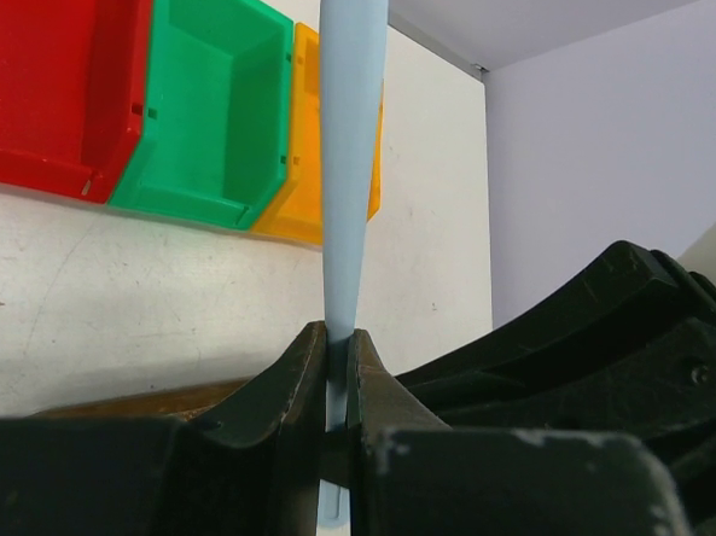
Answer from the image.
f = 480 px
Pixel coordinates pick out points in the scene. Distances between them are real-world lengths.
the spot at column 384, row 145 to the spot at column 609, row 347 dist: 52cm.
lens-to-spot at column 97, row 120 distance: 33cm.
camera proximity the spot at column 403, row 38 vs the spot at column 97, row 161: The spot at column 97, row 161.
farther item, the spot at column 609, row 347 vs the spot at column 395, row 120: The spot at column 395, row 120.
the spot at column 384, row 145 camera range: 63cm.
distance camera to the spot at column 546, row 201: 81cm.
